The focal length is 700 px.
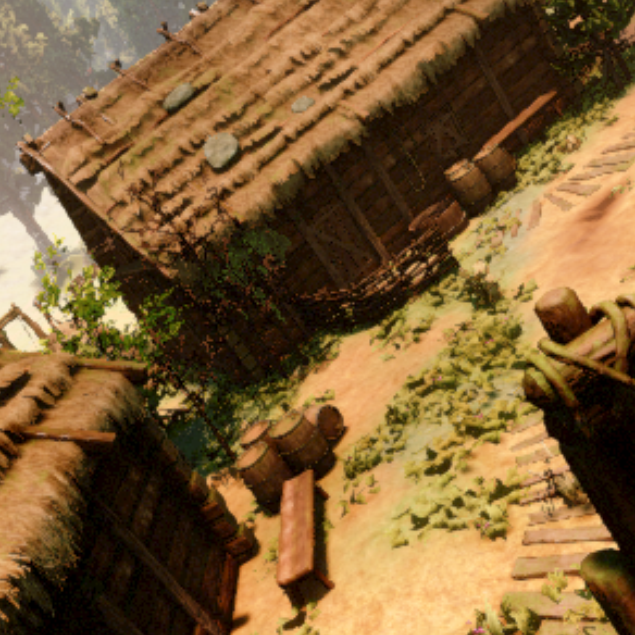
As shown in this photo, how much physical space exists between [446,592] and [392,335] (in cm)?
730

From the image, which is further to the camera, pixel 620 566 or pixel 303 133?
pixel 303 133

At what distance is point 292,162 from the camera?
1719cm

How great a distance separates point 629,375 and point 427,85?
17125mm

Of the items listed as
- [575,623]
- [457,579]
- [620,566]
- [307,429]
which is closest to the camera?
[620,566]

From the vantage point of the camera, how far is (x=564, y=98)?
21.0 meters

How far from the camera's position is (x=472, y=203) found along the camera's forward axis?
17646mm

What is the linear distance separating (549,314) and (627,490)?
0.99 metres

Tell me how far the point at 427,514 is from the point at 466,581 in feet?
3.88

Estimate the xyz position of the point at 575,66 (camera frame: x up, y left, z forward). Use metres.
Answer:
(5.83, -6.00, 18.76)

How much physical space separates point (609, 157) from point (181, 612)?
1288cm

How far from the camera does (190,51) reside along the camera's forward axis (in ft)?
65.5

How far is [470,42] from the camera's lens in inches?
758

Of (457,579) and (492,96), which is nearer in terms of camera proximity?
(457,579)

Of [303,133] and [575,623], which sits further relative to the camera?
[303,133]

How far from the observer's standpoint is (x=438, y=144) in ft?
63.7

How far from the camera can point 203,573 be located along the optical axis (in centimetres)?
920

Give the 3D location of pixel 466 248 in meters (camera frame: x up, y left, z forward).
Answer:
(1.41, -3.21, 16.53)

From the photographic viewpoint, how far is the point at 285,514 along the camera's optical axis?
968cm

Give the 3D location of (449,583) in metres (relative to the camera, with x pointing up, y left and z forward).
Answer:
(-2.97, -1.43, 7.60)

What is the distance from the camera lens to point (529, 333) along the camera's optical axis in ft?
38.0

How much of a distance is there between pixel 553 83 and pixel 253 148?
8693 mm

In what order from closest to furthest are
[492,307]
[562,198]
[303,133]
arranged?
1. [492,307]
2. [562,198]
3. [303,133]
